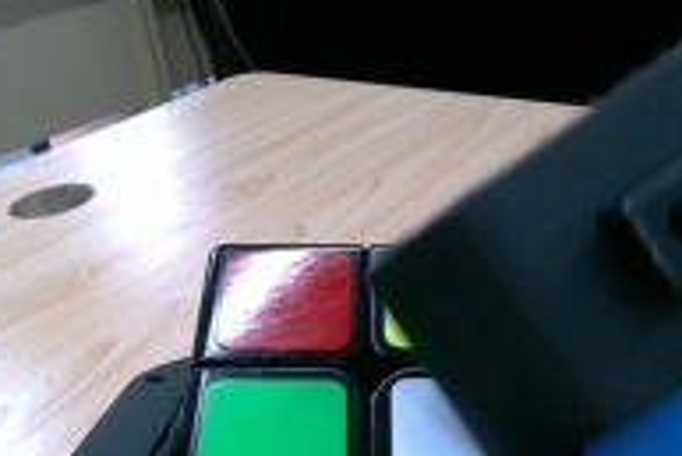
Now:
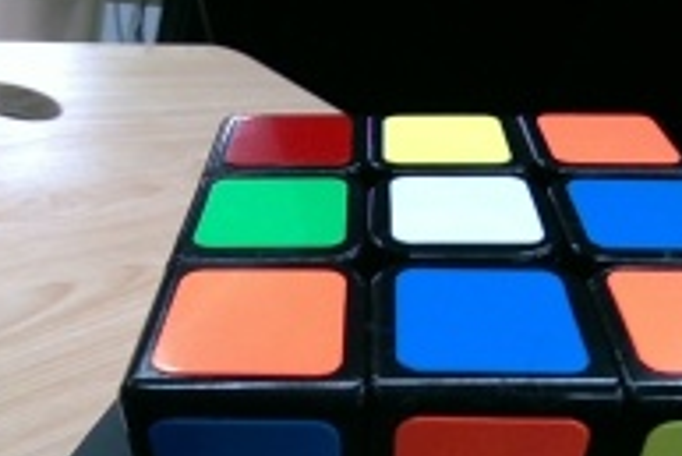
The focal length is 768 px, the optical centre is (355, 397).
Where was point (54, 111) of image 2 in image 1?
[89, 194]
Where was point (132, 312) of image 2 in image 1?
[173, 345]
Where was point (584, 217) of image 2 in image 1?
moved
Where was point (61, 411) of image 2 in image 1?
out of view
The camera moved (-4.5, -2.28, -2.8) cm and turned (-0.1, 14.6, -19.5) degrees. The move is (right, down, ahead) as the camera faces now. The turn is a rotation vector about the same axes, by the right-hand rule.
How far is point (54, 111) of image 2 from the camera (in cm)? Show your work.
Match in image 1: (89, 194)
Lens distortion: small
Corrected for the turn = (89, 194) rotated by (0.1, -14.6, 19.5) degrees = (-54, 46)
Parallax in x = -54 - 54 = -108 px
Pixels from centre = -54 - 355 = -409 px
Depth = (focal length × move right - pixels from centre × move ahead) / parallax = (768 × (-4.5) - (-409) × (-2.8)) / (-108) = (-3456 - 1145.2) / (-108) = -4601.2 / (-108) = 42.6 cm
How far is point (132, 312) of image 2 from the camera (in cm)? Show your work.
Match in image 1: (173, 345)
Lens distortion: small
Corrected for the turn = (173, 345) rotated by (0.1, -14.6, 19.5) degrees = (-16, 240)
Parallax in x = -16 - 132 = -148 px
Pixels from centre = -16 - 355 = -371 px
Depth = (focal length × move right - pixels from centre × move ahead) / parallax = (768 × (-4.5) - (-371) × (-2.8)) / (-148) = (-3456 - 1038.8) / (-148) = -4494.8 / (-148) = 30.4 cm
